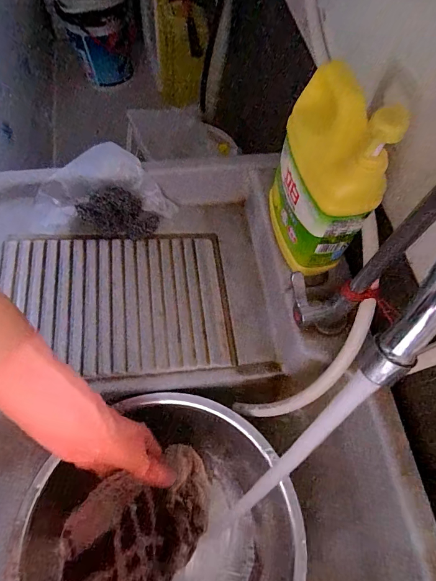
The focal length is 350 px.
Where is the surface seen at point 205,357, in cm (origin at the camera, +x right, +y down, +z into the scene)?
(-1.7, 9.7, 50.2)

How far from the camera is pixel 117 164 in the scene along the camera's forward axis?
0.542 m

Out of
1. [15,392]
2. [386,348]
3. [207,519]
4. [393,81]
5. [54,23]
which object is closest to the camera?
[386,348]

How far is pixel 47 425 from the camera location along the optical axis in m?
0.349

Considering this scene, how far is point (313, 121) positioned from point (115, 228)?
326 mm

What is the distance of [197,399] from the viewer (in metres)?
0.486

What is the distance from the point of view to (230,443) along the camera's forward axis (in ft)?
1.705

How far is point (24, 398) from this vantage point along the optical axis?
13.21 inches

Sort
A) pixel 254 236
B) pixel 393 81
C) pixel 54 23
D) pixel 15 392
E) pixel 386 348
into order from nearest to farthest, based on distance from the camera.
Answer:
1. pixel 386 348
2. pixel 15 392
3. pixel 393 81
4. pixel 54 23
5. pixel 254 236

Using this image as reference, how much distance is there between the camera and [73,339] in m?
0.480

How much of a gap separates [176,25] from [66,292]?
0.431 meters

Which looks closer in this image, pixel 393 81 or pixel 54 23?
pixel 393 81

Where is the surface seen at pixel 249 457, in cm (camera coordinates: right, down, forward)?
(4.8, 25.0, 52.2)

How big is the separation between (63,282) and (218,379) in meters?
0.269

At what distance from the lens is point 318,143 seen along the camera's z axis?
0.360m

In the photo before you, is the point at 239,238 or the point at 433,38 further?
the point at 239,238

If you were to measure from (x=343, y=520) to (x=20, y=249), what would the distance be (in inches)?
23.64

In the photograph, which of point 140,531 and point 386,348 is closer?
point 386,348

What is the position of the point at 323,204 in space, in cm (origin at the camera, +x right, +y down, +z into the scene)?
(10.6, -8.7, 35.4)

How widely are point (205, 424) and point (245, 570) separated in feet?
0.643

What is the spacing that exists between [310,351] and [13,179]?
518mm

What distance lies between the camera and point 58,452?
1.207ft

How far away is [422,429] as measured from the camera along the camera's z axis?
393 mm
